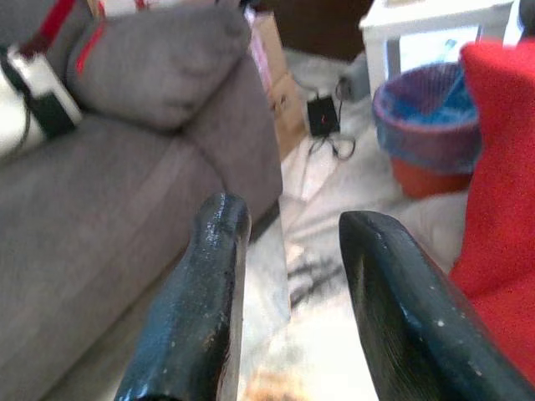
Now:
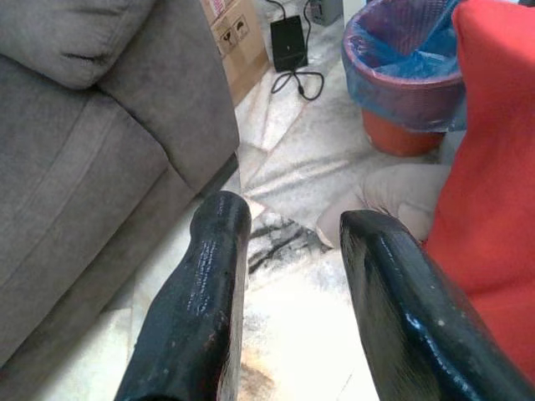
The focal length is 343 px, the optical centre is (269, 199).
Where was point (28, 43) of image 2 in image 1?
[138, 96]
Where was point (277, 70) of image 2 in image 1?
[312, 137]
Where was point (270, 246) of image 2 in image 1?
[310, 283]
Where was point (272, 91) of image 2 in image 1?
[309, 153]
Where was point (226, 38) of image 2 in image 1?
[272, 109]
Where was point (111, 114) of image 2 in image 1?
[188, 150]
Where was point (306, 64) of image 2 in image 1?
[338, 132]
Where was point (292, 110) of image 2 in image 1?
[328, 168]
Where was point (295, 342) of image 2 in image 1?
[338, 371]
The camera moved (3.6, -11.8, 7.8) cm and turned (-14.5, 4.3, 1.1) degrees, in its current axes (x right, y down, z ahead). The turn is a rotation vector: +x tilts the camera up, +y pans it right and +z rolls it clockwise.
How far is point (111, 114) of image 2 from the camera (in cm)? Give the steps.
Same point in image 1: (188, 150)
Lens distortion: small
Corrected for the turn = (188, 150) rotated by (14.5, -4.3, -1.1) degrees = (151, 56)
Parallax in y = 56 − 114 = -58 px
Pixels from centre = 56 − 199 = -143 px
Depth = (focal length × move down − pixels from centre × move ahead) / parallax = (343 × (-11.8) − (-143) × 7.8) / (-58) = (-4047.4 − (-1115.4)) / (-58) = -2932 / (-58) = 50.6 cm
